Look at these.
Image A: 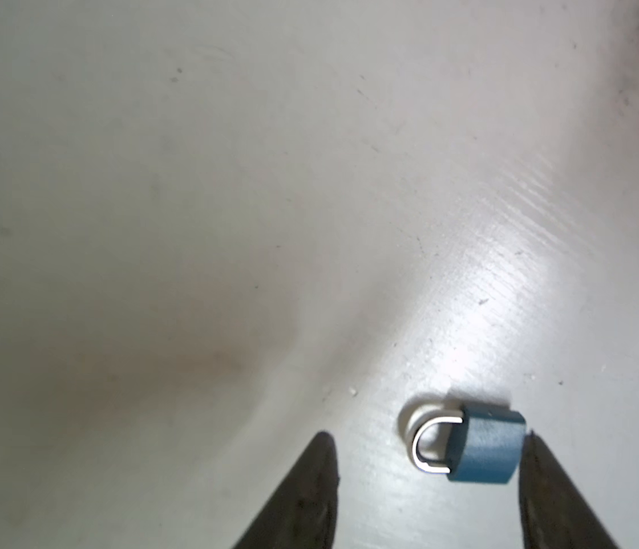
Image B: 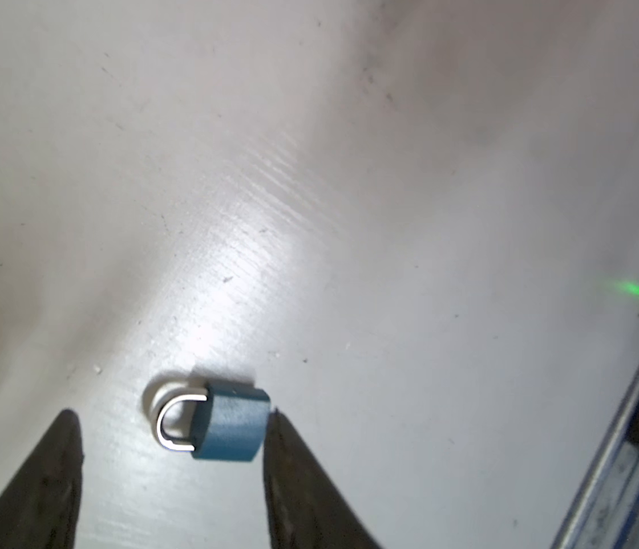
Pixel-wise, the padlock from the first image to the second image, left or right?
left
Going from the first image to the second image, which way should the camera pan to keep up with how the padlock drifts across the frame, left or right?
left
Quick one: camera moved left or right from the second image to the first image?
left
